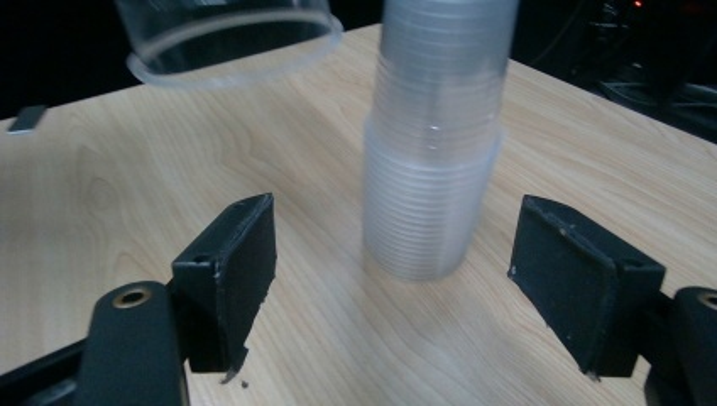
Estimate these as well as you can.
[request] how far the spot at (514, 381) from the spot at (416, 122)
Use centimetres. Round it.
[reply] 14
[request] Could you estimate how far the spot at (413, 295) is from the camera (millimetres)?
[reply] 221
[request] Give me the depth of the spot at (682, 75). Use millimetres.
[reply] 1219
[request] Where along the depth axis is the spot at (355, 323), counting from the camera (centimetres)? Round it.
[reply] 21
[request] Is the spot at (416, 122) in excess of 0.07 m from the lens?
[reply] Yes.
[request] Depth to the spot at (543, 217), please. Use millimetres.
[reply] 89
